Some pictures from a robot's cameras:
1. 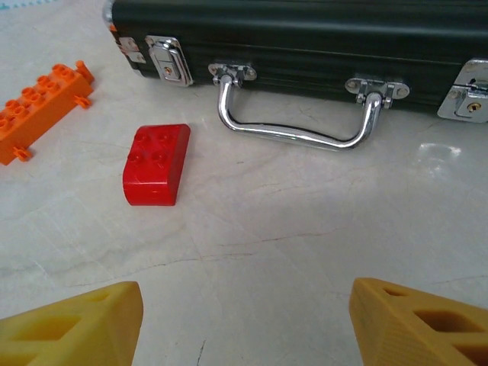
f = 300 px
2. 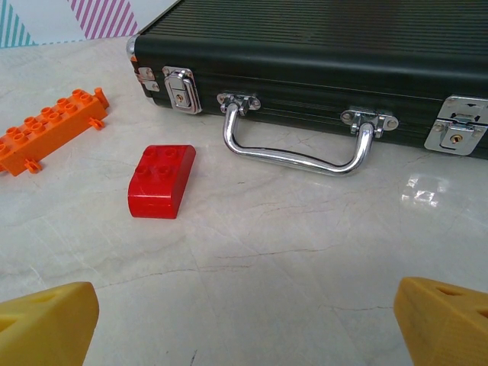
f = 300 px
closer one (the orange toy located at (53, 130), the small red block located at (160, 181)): the small red block
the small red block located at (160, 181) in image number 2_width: 3.6 cm
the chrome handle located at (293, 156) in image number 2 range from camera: 20.9 cm
